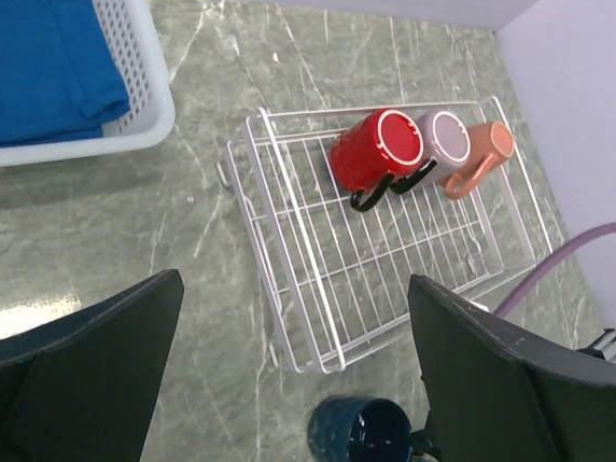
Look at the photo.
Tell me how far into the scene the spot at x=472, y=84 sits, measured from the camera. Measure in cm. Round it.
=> 84 cm.
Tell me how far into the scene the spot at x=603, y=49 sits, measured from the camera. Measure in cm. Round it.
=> 80 cm.
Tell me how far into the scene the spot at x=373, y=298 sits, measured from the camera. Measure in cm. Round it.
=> 58 cm.
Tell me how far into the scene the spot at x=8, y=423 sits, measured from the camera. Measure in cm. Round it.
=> 7 cm.
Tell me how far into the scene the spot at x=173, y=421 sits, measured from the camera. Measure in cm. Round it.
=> 42 cm.
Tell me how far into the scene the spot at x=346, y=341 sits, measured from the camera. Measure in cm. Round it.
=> 54 cm.
